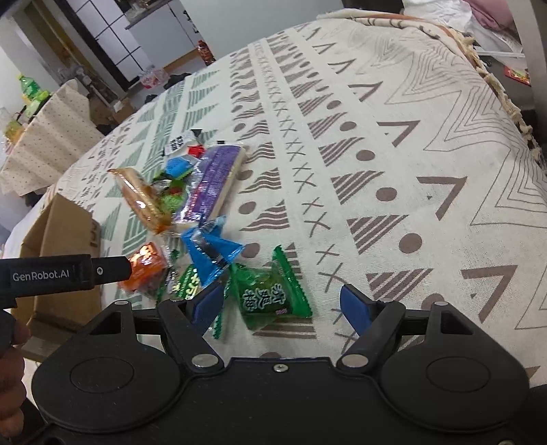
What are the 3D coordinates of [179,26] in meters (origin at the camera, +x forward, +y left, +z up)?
(1.776, 0.985, 1.935)

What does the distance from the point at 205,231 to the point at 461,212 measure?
19.1 centimetres

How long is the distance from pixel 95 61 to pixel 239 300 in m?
3.614

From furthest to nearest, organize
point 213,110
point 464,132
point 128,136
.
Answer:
point 128,136
point 213,110
point 464,132

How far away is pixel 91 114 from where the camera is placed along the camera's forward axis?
1511mm

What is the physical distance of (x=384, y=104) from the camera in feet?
0.772

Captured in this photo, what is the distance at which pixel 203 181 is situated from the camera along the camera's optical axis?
237 millimetres

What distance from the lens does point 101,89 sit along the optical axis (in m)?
2.235

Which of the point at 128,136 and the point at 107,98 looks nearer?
the point at 128,136

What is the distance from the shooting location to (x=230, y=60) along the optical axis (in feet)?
1.553

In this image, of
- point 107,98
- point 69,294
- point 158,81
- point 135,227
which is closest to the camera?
point 69,294

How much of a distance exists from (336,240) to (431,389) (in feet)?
0.484

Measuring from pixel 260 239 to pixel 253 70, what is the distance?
34.3cm

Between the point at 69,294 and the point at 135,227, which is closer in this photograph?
the point at 69,294

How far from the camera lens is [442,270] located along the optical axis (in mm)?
143

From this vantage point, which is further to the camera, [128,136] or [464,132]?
[128,136]

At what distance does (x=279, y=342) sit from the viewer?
0.542 ft

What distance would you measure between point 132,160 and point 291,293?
1.356ft

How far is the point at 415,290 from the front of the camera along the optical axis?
0.146 metres

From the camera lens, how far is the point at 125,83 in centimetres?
251.8

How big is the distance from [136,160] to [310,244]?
15.00 inches

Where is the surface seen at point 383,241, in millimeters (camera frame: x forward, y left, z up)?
(170, -73, -12)

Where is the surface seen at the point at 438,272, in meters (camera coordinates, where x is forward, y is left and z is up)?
(0.144, -0.104, -0.032)
